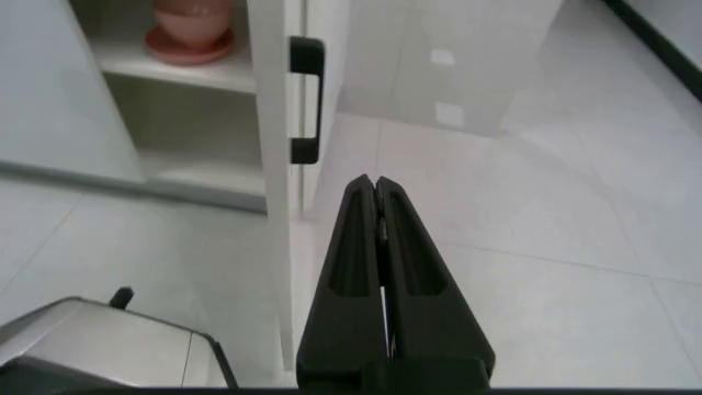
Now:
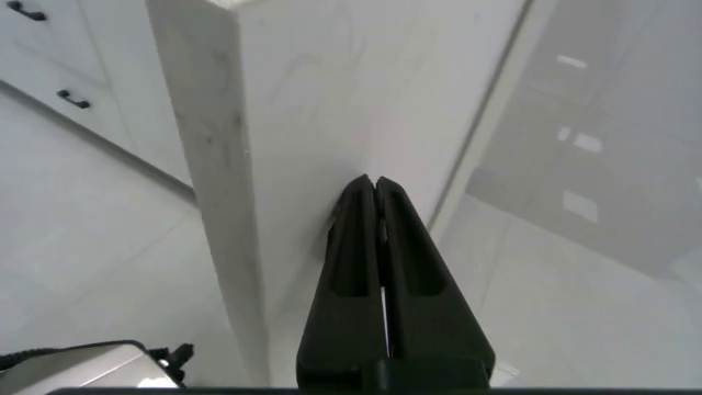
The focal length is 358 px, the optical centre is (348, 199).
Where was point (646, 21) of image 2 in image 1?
out of view
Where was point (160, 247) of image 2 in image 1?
[54, 246]
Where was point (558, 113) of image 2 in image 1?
[382, 20]
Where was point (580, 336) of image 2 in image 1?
[446, 190]
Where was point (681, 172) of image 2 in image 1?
[480, 46]
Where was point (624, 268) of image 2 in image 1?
[466, 133]
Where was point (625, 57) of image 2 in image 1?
out of view
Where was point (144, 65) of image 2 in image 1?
out of view
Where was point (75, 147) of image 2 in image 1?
out of view
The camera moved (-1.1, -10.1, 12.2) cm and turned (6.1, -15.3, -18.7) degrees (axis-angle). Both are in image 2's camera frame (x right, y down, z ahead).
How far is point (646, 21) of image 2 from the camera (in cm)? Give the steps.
In image 1: out of view, so can't triangulate
Depth by eye ≈ 73.8 cm
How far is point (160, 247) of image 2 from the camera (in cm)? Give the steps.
In image 1: (54, 246)
Lens distortion: small
Corrected for the turn = (54, 246) rotated by (-6.1, 15.3, 18.7) degrees = (181, 206)
Parallax in y = 206 - 247 = -41 px
Pixels from centre = 206 - 199 = 7 px
Depth = (focal length * move down - pixels from centre * move ahead) / parallax = (358 * (-10.1) - 7 * 12.2) / (-41) = (-3615.8 - 85.4) / (-41) = -3701.2 / (-41) = 90.3 cm
